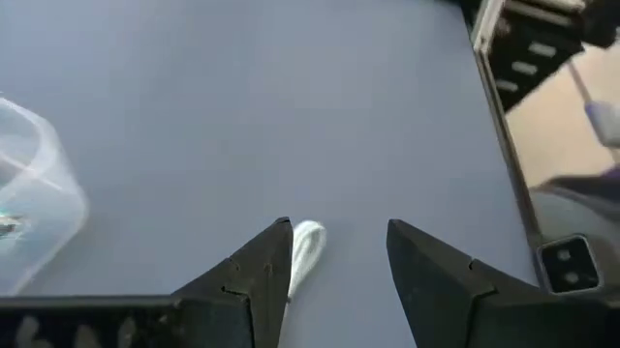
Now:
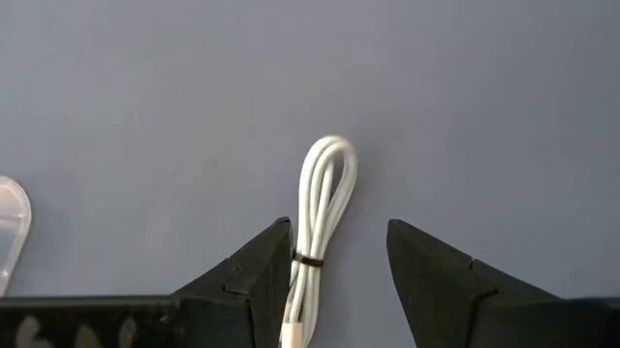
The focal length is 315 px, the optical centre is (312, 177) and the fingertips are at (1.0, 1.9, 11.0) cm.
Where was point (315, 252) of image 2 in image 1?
[290, 291]
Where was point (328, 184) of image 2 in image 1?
[308, 247]
